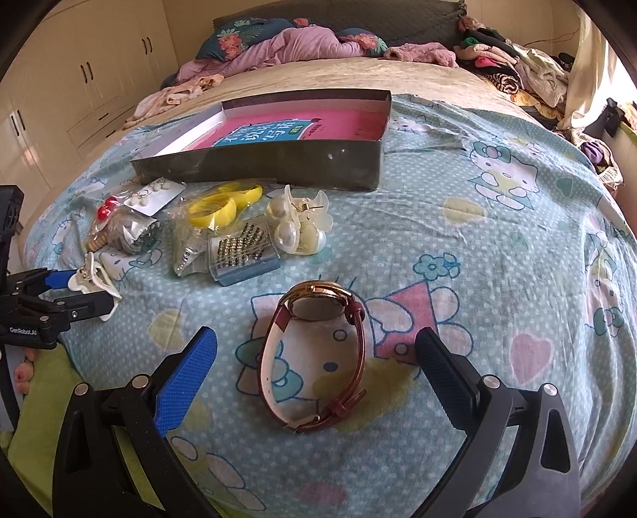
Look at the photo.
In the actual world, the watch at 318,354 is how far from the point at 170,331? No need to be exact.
About 10 cm
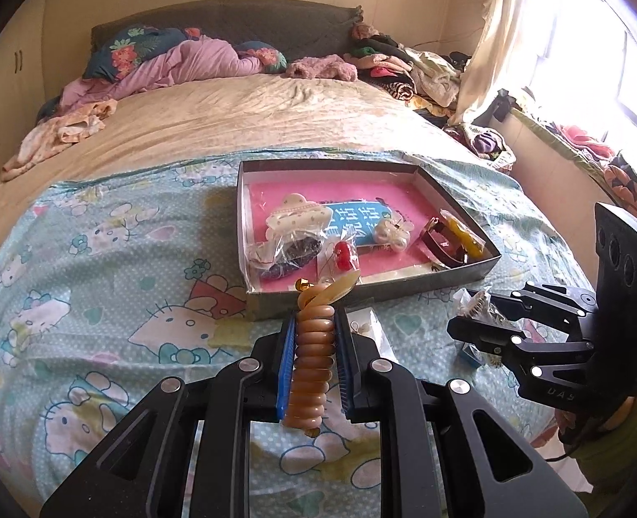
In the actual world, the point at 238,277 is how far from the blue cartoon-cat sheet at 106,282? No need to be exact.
About 15 cm
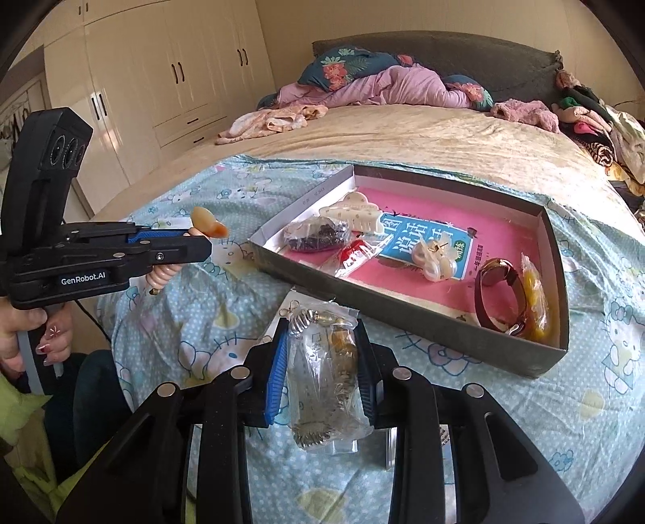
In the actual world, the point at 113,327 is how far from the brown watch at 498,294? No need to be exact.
About 45 cm
